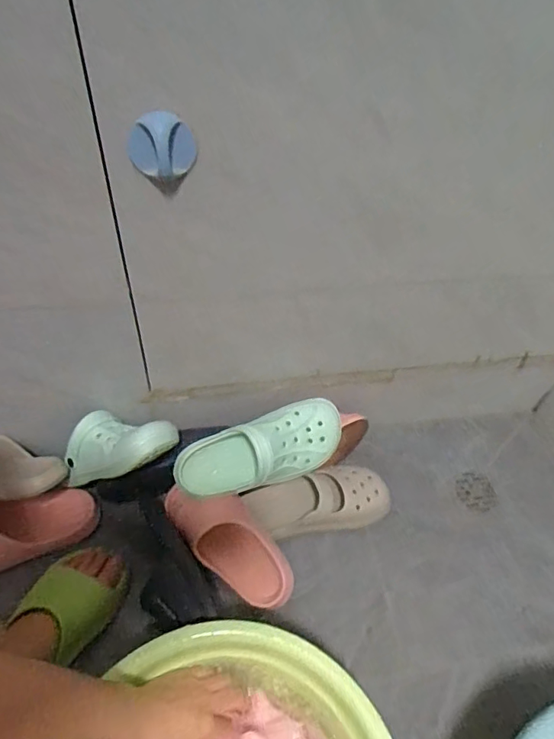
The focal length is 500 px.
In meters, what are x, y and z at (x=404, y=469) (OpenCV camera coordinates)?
(0.228, 0.179, 0.888)

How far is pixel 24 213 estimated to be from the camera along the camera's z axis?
0.495m

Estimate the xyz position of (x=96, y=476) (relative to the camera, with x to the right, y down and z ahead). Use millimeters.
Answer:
(-258, 153, 713)

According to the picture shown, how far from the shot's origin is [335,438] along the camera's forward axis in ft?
2.477

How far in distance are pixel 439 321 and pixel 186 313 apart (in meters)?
0.370

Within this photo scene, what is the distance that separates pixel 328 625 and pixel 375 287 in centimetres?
48.4

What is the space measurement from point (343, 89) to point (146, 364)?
0.431m

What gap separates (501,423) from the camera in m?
0.961

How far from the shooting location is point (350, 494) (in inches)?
30.58

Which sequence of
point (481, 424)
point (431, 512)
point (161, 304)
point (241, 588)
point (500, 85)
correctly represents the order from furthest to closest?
1. point (481, 424)
2. point (431, 512)
3. point (241, 588)
4. point (161, 304)
5. point (500, 85)

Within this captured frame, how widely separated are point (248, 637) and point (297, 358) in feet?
1.240

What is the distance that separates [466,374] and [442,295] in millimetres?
215

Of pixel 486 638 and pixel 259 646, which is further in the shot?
pixel 486 638

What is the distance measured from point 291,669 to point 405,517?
1.107 feet

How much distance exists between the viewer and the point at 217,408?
795mm

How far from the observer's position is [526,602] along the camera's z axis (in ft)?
2.488

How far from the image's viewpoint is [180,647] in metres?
0.560

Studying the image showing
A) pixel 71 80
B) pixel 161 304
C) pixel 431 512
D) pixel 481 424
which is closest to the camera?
pixel 71 80

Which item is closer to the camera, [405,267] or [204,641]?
[204,641]

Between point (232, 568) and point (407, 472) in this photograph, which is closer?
point (232, 568)

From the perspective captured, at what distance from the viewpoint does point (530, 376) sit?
35.02 inches

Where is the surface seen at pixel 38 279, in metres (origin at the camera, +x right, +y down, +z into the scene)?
(-0.273, -0.104, 0.571)

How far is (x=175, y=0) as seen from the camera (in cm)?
39.2
